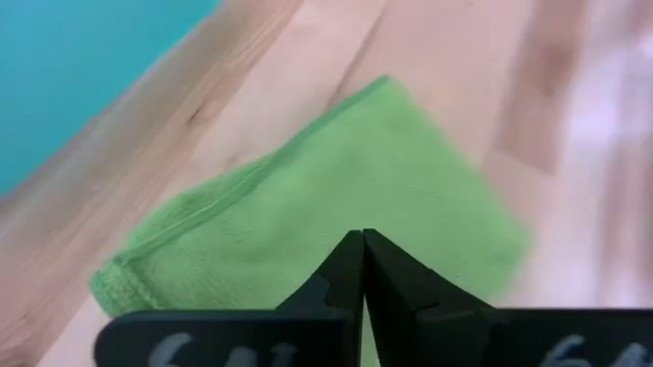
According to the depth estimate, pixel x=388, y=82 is 19 cm from the camera.
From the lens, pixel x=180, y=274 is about 13 cm away.
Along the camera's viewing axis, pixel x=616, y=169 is 20 cm out.
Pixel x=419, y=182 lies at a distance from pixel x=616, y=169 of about 13 cm.
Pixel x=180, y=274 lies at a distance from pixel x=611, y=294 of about 21 cm.
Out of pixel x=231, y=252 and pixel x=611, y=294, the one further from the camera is pixel x=611, y=294.
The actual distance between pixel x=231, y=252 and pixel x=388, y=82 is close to 13 cm.
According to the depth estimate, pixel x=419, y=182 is 17 cm from the camera.
